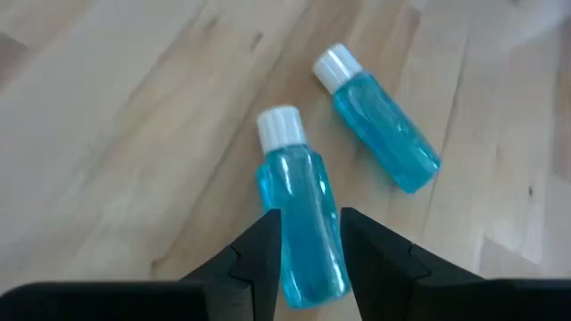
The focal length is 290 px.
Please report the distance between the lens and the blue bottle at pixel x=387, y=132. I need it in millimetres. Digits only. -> 155
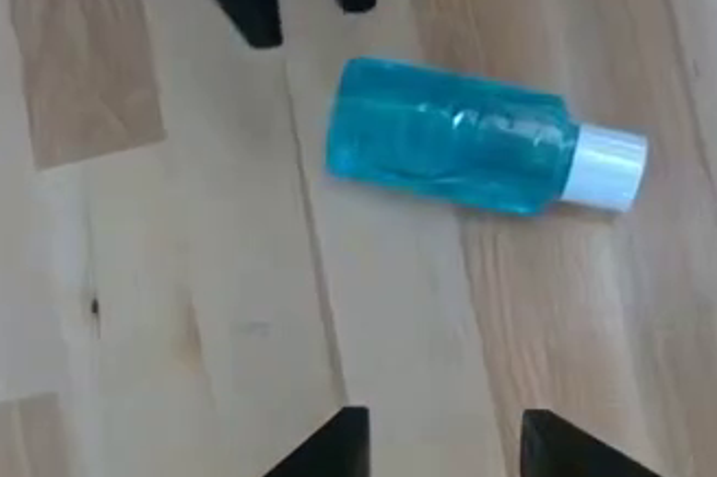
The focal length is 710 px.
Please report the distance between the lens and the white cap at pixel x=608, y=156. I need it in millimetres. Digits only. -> 196
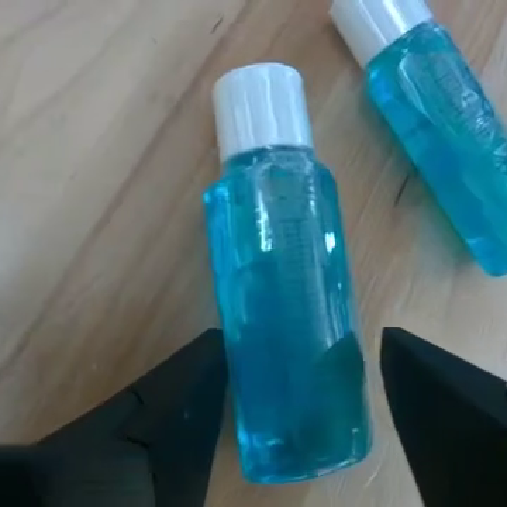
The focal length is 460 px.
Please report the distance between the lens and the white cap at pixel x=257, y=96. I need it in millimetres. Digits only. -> 99
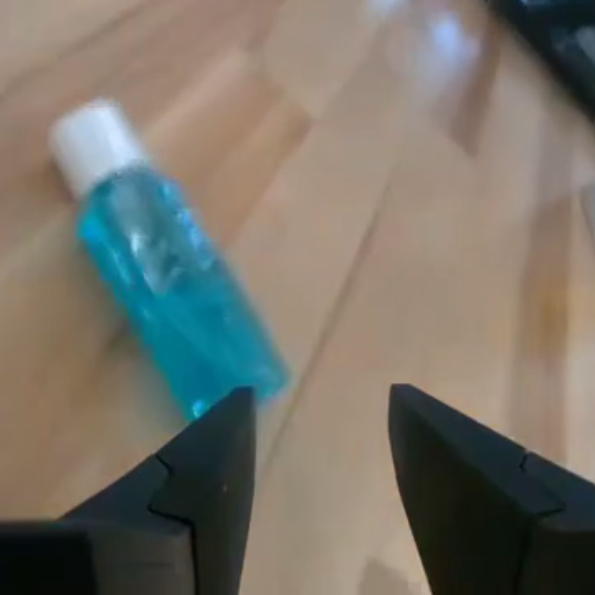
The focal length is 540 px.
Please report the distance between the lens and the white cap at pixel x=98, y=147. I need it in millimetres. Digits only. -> 137
